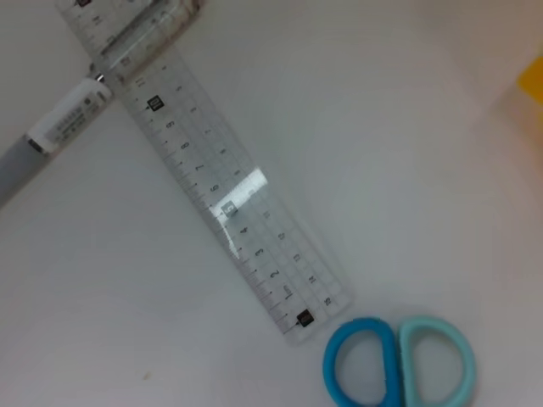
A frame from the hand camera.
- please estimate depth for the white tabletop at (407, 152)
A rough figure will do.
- Approx. 20 centimeters
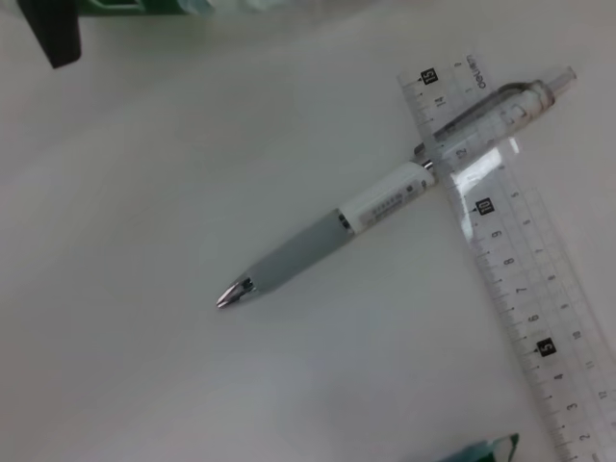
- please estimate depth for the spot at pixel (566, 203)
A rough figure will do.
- Approx. 20 centimeters
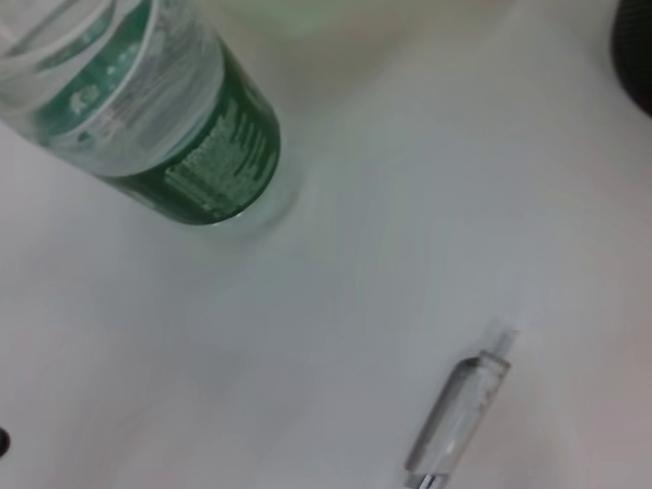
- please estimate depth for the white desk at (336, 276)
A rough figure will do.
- Approx. 25 centimeters
